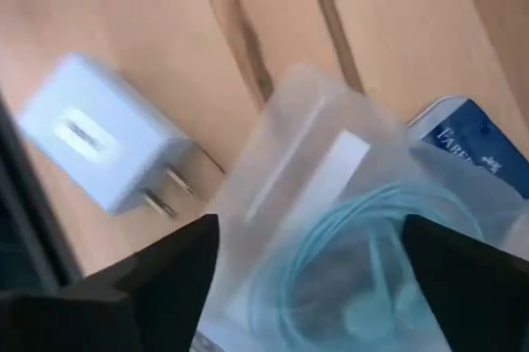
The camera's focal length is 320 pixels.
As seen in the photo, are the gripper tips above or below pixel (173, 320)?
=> above
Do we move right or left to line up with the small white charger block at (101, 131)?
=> left
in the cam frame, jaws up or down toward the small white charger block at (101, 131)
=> up
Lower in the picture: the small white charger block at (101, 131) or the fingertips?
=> the fingertips
